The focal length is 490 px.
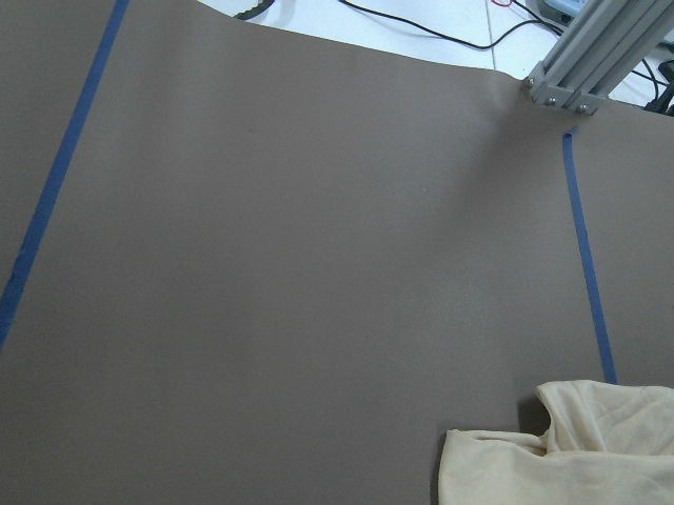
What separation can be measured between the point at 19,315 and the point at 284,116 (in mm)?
229

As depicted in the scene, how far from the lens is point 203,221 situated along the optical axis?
1.097 feet

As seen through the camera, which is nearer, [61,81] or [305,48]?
[61,81]

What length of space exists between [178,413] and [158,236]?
11.5cm

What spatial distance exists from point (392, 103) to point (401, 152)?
50mm

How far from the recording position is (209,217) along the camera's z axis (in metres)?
0.336

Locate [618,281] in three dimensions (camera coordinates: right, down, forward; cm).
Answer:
(22.4, 2.1, 39.0)

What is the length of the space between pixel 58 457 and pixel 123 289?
0.098m

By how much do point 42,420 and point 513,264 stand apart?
325 millimetres

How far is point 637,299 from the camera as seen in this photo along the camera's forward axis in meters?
0.386

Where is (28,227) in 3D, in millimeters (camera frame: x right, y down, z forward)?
(-194, -17, 307)

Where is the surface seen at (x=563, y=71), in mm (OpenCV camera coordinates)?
(196, -160, 423)

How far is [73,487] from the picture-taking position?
0.832 feet

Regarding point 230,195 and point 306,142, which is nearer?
point 230,195

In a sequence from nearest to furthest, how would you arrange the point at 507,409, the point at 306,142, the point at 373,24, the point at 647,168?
1. the point at 507,409
2. the point at 306,142
3. the point at 647,168
4. the point at 373,24

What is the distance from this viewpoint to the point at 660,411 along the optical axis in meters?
0.347

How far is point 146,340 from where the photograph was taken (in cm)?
29.3

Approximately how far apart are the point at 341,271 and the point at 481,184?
14.8 cm

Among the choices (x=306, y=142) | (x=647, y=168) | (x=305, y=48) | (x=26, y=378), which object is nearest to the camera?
(x=26, y=378)

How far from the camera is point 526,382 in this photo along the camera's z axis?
0.335 meters

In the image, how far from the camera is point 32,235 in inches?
12.01

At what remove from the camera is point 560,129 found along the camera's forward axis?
0.449 meters

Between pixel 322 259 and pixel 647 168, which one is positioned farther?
pixel 647 168
